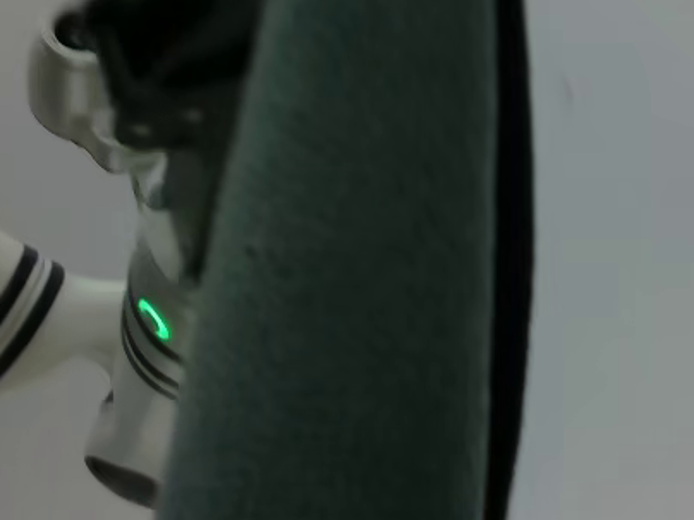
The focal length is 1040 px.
The actual distance between the spot at (x=26, y=222) and the spot at (x=689, y=435) is close to forty-nine centimetres.
The spot at (x=105, y=244) sits seventy-one centimetres from the camera.
The camera is separated from the spot at (x=26, y=222) by seventy centimetres.
The spot at (x=645, y=261) sits seventy-five centimetres from the camera.
The distance from the camera to the spot at (x=689, y=435) comes out to seventy-seven centimetres.
The distance from the camera to the spot at (x=605, y=273) is seventy-five centimetres.
